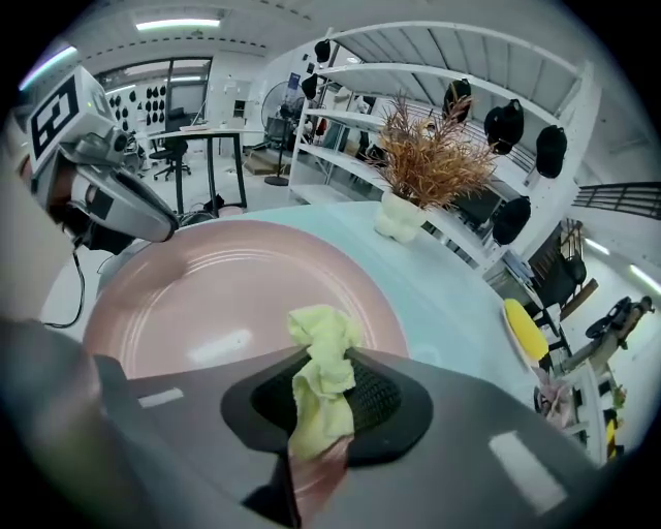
From the viewpoint of this photo, point x=310, y=256 is 0.17 m away.
Of point x=191, y=308 and point x=443, y=153, the camera is closer to point x=191, y=308.
Point x=243, y=246 and point x=404, y=266 differ in depth, and the closer of them is point x=243, y=246.
distance from point x=404, y=266 to point x=310, y=256 is roughly 0.16 m
The camera is separated from point x=364, y=273 by 0.15 m.
The distance separating point x=243, y=246 and point x=191, y=308 is roughly 0.08 m.
The camera is separated from point x=443, y=331 by 0.17 m.
